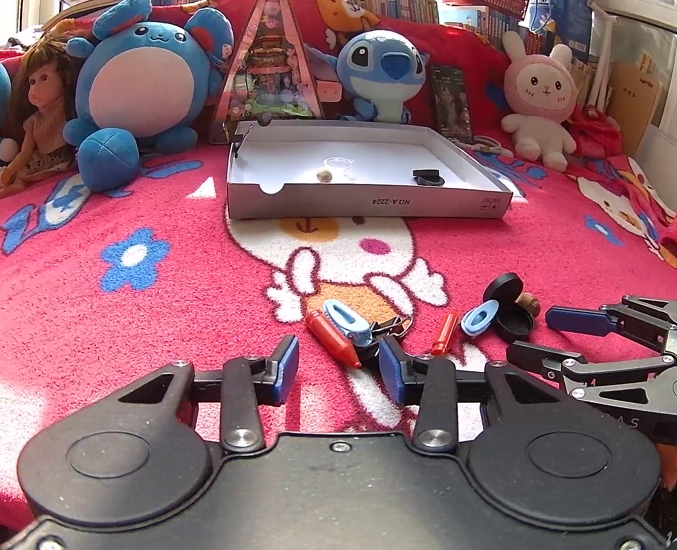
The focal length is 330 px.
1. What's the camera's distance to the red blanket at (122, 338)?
17.2 centimetres or so.
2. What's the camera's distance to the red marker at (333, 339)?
18.2 centimetres or so.
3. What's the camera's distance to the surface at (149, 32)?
29.5 centimetres or so.
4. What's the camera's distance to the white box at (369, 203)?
29.8 centimetres or so.
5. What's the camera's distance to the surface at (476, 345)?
20.4 centimetres or so.
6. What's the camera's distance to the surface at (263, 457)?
5.6 centimetres or so.
